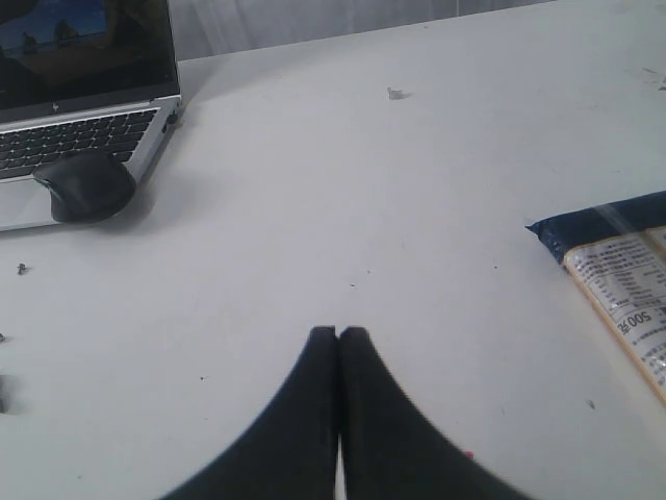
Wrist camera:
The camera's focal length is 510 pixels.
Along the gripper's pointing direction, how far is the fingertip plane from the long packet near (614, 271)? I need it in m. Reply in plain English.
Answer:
0.150 m more.
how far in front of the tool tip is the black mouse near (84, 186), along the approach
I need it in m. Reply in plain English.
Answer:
Roughly 0.286 m ahead of the tips.
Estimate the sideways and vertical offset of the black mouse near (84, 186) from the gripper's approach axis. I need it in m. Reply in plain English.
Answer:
It's 0.193 m left and 0.040 m down in the gripper's frame.
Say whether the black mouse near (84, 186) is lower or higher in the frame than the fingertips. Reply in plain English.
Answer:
The black mouse near (84, 186) is higher in the frame.
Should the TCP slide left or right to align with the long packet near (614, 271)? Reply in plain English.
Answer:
Right for the long packet near (614, 271).
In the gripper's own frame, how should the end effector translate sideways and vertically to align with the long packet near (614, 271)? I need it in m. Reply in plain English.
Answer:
The alignment correction needed for the long packet near (614, 271) in gripper coordinates is 0.150 m right and 0.048 m down.
